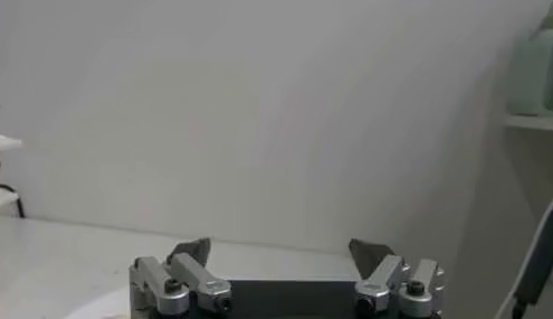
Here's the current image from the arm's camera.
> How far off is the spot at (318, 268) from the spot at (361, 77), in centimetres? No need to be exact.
31 cm.
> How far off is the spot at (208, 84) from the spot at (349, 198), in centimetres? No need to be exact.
30 cm.
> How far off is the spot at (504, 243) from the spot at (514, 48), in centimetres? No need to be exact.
32 cm.
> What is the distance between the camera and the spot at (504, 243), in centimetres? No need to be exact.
63 cm.
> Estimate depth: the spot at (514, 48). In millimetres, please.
581 mm.
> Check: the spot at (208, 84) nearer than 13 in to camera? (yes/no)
No.
